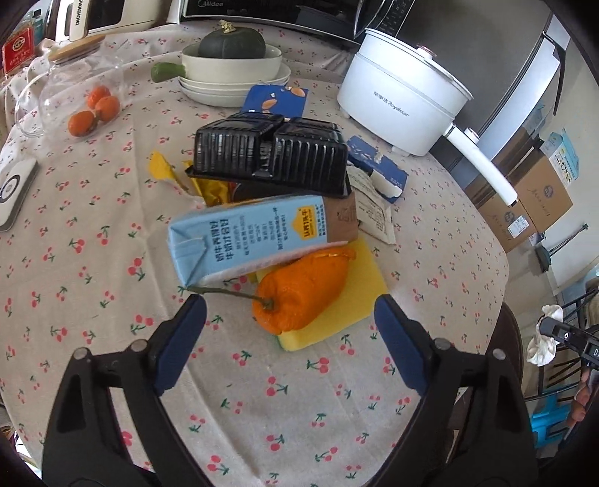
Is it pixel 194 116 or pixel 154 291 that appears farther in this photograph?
pixel 194 116

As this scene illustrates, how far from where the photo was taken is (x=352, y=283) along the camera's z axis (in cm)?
15.3

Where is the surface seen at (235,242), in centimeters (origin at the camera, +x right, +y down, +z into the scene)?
(-2.7, 0.3, 11.3)

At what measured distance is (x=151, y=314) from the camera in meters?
0.130

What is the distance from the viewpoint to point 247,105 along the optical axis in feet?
0.763

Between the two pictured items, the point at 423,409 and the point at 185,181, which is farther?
the point at 185,181

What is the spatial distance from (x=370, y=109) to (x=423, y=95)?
0.095 meters

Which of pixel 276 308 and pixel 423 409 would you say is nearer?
pixel 423 409

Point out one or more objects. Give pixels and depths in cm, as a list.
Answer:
- light-blue milk carton (247,236): 11.7 cm
- cherry-print tablecloth (94,262): 13.0 cm
- black plastic tray (270,154): 12.8 cm
- orange pepper (300,292): 11.8 cm
- yellow sponge (359,285): 15.5 cm

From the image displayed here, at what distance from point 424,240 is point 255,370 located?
22.8 centimetres

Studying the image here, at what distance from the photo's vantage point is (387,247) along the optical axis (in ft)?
0.701

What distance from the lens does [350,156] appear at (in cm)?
24.8

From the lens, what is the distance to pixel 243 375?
0.423 ft

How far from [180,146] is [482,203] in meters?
1.422

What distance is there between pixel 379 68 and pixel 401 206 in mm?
222

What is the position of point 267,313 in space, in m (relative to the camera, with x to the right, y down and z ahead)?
(-0.012, 0.041, 0.118)

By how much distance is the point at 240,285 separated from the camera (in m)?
0.162

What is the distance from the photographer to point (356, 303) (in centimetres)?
14.9
